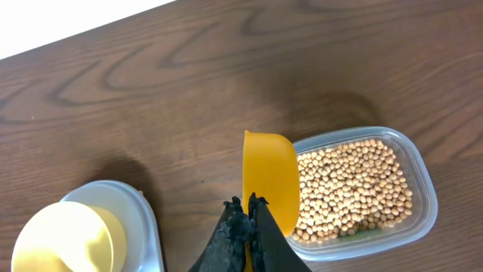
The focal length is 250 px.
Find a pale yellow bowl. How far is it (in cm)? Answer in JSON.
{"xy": [71, 240], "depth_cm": 28.5}
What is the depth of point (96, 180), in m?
0.334
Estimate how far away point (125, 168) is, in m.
0.358
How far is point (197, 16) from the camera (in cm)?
39.4
